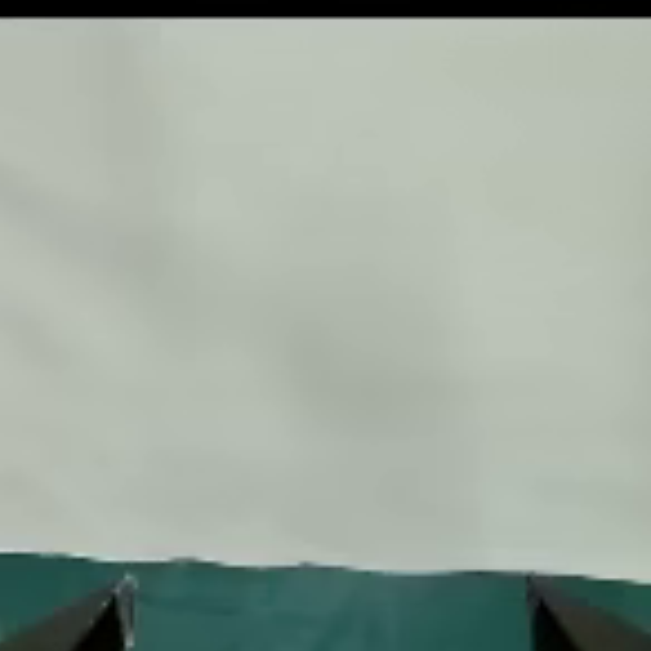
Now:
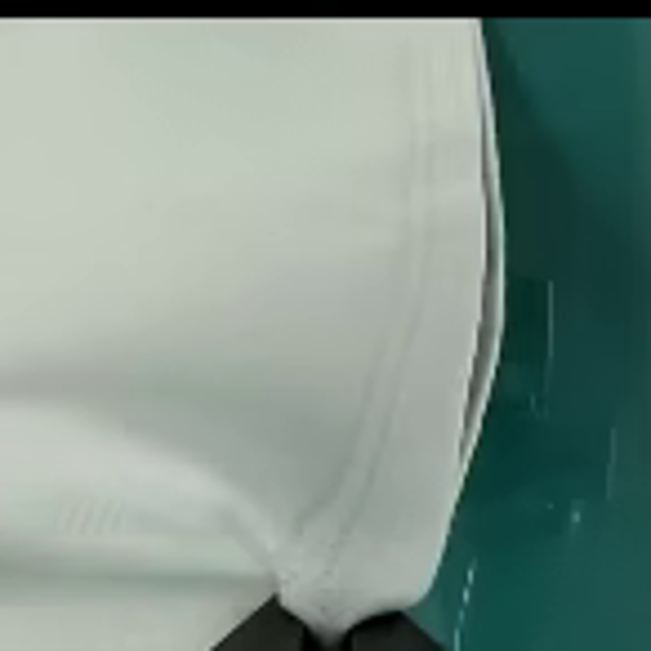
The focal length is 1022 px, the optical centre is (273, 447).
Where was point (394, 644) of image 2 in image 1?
on the gripper
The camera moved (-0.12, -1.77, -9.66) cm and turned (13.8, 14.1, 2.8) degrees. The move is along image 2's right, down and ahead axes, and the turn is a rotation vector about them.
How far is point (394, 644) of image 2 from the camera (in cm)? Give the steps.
In image 1: it moves with the camera, so can't triangulate
Estimated depth ≈ 13.9 cm
